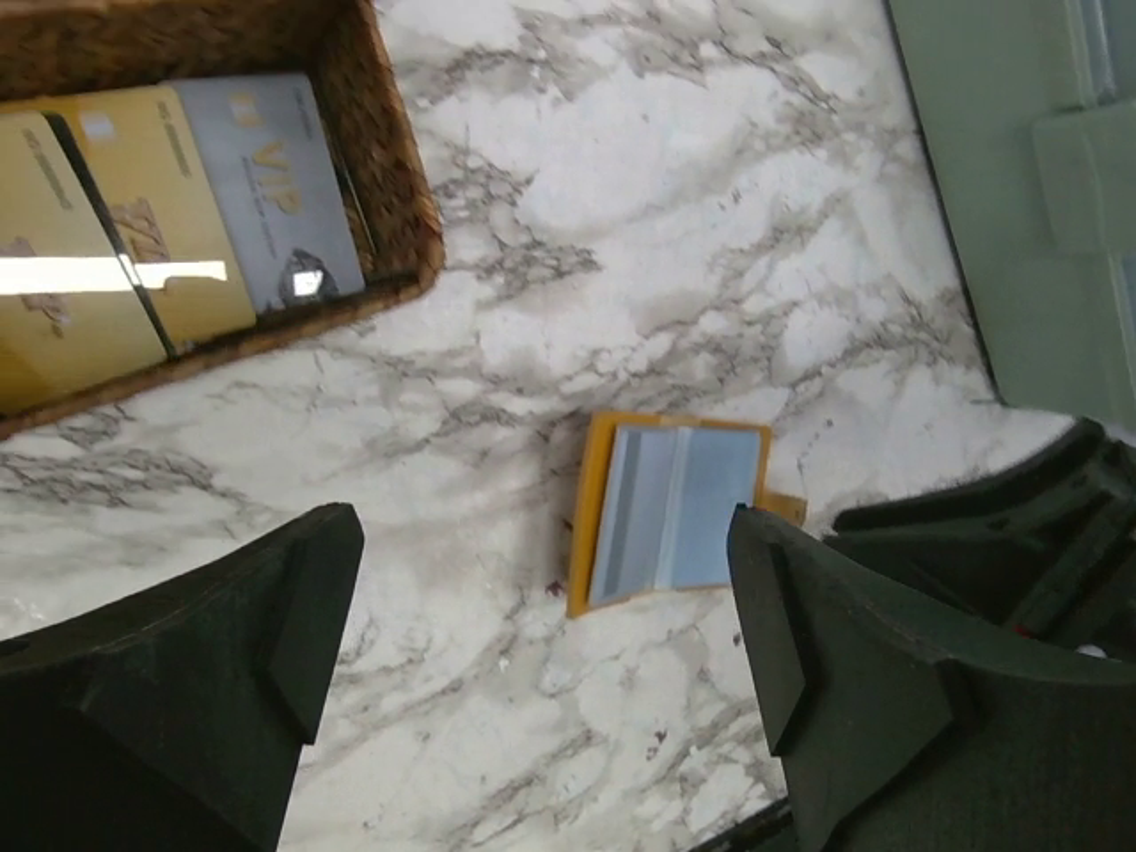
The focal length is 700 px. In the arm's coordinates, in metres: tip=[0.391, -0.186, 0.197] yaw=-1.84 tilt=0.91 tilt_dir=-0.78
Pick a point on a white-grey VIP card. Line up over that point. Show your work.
White-grey VIP card: at (258, 132)
Spot straight below the gripper: (334, 439)
Gap right in the picture: about -0.027 m
Gap up in the picture: about 0.120 m
Picture right, in the arm's axes = (cos(yaw), sin(yaw)) = (cos(-1.84), sin(-1.84)) = (-0.266, -0.964)
Picture up, in the arm's axes = (-sin(yaw), cos(yaw)) = (0.964, -0.266)
Move = gap right * picture right + gap up * picture up = -0.027 * (-0.266, -0.964) + 0.120 * (0.964, -0.266) = (0.123, -0.006) m
Goal = tip + move = (0.391, -0.186) + (0.123, -0.006) = (0.514, -0.192) m
Length of the move = sqrt(0.123^2 + (-0.006)^2) = 0.123 m
Lined up before the move (within 0.02 m)? 0.123 >= 0.02, so no
